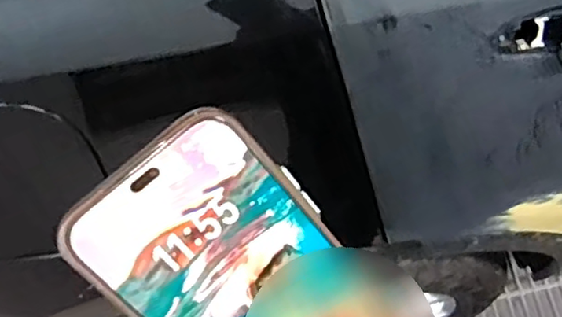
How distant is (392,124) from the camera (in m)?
0.544

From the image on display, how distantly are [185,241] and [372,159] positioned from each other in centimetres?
35.5

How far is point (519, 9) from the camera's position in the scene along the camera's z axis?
1.615ft

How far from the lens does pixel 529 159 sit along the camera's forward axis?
58.5cm

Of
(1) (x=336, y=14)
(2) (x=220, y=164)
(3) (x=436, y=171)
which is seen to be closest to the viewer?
(2) (x=220, y=164)

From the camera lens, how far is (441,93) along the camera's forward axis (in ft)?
1.739

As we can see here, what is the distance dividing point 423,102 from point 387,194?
104mm

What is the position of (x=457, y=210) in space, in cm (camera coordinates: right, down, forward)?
(18.5, 5.4, 62.2)

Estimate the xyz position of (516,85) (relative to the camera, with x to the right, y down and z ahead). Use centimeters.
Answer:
(21.2, -6.7, 53.4)

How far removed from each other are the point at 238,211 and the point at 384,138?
0.339m

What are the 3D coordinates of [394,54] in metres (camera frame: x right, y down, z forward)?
(0.094, -0.085, 0.503)

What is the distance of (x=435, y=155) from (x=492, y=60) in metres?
0.104

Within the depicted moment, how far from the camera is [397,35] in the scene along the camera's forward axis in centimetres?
49.3

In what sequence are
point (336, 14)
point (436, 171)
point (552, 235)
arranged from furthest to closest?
point (552, 235)
point (436, 171)
point (336, 14)

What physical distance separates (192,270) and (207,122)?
56 millimetres

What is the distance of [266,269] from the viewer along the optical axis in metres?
0.241

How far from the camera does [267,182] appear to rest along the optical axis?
0.236 meters

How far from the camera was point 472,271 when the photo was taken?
91.6cm

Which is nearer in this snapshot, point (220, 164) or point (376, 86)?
point (220, 164)

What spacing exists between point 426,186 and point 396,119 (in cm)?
9.0

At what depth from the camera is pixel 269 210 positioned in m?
0.238

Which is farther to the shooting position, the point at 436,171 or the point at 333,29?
the point at 436,171
